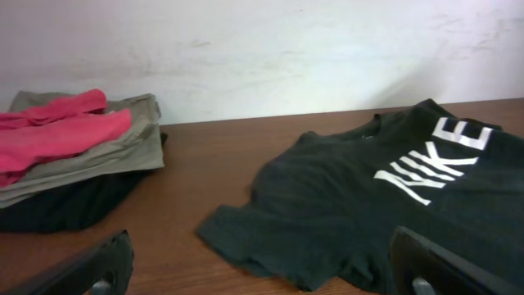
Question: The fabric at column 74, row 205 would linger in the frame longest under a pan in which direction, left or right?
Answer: left

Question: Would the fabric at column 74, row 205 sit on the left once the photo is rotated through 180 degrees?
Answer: no

